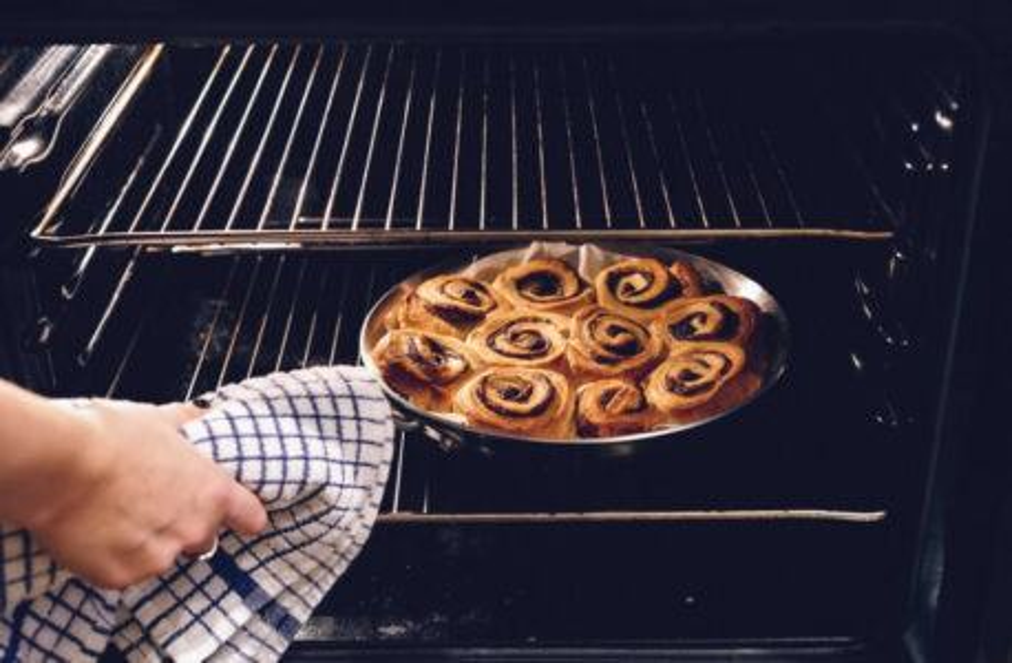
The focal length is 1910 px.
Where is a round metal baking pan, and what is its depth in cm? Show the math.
Position in the image: (599, 445)
Endpoints: (383, 387), (785, 330)
Apparent span = √((785 − 383)² + (387 − 330)²) = 406 px
Actual span ≈ 26.7 cm
Distance = focal length × actual span ÷ apparent span = 1910 × 26.7 ÷ 406 = 125.6 cm
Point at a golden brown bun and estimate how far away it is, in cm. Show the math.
Position in the image: (518, 403)
Endpoints: (456, 396), (571, 409)
Apparent span = √((571 − 456)² + (409 − 396)²) = 116 px
Actual span ≈ 7.4 cm
Distance = focal length × actual span ÷ apparent span = 1910 × 7.4 ÷ 116 = 121.8 cm
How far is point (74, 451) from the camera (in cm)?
90.2
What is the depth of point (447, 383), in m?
1.260
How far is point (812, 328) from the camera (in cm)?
137.8
